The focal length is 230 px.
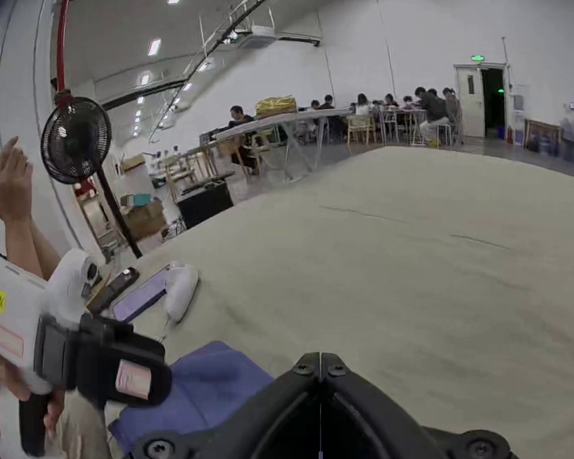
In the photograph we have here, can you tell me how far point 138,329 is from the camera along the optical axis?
12.24 inches

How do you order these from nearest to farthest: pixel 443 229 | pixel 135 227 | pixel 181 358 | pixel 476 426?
pixel 476 426
pixel 181 358
pixel 443 229
pixel 135 227

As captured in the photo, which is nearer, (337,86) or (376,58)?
(376,58)

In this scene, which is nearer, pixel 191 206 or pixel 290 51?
pixel 191 206

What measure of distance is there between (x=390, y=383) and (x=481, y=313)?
0.137 meters

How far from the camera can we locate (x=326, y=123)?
5315 mm

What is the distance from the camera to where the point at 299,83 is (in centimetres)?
856.9

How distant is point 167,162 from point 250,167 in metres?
1.405

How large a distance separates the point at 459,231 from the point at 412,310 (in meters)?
0.216

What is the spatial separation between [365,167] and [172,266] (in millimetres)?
741

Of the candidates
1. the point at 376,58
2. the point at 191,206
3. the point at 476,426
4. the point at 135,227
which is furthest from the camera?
the point at 376,58

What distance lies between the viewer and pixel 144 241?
251.1 centimetres

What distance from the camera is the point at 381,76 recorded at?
597.0 centimetres

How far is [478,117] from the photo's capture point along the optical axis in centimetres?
432.8

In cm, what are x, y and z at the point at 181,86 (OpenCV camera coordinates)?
(-421.0, -555.9, 743.4)

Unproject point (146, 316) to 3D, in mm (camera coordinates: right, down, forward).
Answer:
(-245, 139, 336)

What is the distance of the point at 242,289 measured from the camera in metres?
0.339

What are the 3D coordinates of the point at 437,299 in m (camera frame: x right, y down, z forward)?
(0.177, 0.081, 0.225)

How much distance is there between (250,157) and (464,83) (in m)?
5.896

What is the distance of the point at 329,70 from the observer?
7.267 meters

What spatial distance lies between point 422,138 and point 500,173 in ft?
13.207

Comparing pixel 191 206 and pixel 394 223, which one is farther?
pixel 191 206

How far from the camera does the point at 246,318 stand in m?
0.283
